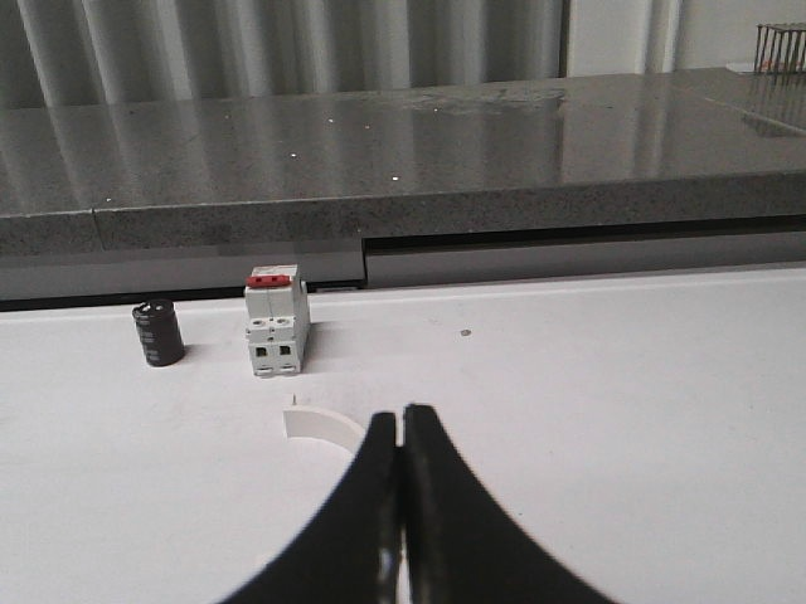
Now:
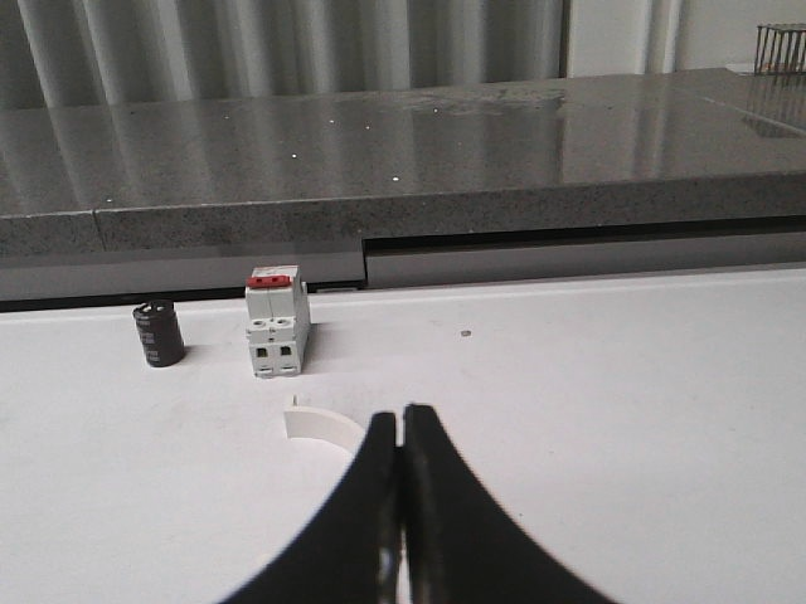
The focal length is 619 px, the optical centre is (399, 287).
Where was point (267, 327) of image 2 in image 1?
[266, 327]
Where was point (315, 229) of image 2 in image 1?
[315, 229]
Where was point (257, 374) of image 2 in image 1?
[257, 373]
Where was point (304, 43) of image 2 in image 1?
[303, 43]
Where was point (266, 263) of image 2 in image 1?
[265, 263]
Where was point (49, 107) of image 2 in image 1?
[49, 106]
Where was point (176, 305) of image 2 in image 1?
[176, 304]
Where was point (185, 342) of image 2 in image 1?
[185, 342]
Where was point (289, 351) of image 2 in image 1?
[288, 351]
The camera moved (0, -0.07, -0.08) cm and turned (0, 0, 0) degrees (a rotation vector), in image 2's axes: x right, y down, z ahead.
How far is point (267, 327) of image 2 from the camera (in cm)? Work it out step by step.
Match in image 1: (266, 327)
Lens distortion: small
With the camera's turn undone = (266, 327) rotated by (0, 0, 0) degrees = (266, 327)
Shift in x = 266 − 267 = -1 px, too small to triangulate
Depth by eye ≈ 45.3 cm
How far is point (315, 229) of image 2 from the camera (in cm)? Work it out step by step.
Match in image 1: (315, 229)
Lens distortion: small
With the camera's turn undone = (315, 229) rotated by (0, 0, 0) degrees = (315, 229)
Shift in x = 315 − 315 = 0 px, too small to triangulate
Depth by eye ≈ 54.9 cm
